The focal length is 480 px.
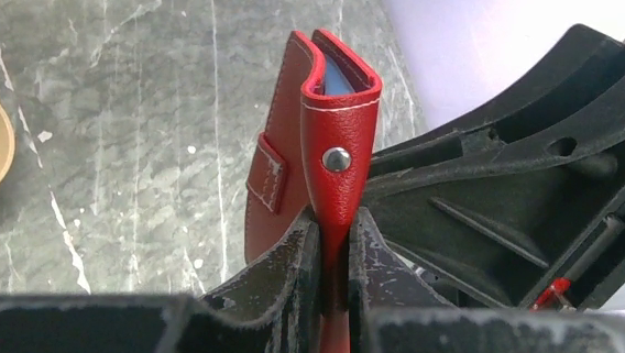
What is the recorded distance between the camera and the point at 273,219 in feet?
0.524

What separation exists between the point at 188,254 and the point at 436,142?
26.8cm

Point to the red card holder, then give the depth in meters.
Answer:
(337,127), 0.111 meters

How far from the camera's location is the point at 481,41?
0.764 m

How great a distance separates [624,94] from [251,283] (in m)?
0.133

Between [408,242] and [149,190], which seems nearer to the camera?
[408,242]

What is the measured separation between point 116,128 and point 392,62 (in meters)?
0.493

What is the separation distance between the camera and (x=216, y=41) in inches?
18.37

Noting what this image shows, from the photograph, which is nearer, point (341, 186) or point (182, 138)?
point (341, 186)

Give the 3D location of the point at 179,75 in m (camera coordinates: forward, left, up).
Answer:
(0.423, 0.114, 0.088)

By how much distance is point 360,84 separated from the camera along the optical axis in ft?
0.390

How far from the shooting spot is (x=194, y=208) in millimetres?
401

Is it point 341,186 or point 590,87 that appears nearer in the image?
point 341,186

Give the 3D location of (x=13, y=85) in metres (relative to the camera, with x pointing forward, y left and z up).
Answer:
(0.321, 0.191, 0.059)

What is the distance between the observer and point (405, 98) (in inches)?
29.66

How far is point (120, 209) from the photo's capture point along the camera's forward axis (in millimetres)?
354

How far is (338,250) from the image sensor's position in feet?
0.398

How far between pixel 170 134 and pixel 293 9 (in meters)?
0.261
